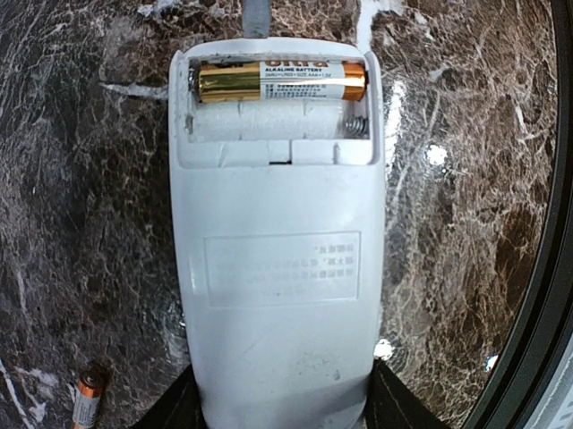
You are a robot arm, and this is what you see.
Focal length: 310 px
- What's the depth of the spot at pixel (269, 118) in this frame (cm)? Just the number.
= 7.6
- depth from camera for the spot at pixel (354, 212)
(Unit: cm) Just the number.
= 7.3
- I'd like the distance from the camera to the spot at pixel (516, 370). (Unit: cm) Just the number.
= 10.4
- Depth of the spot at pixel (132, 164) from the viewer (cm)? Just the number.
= 9.0
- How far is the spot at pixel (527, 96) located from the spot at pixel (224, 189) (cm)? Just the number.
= 12.7
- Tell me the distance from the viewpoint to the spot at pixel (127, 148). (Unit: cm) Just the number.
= 8.9
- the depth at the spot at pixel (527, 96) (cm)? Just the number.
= 9.3
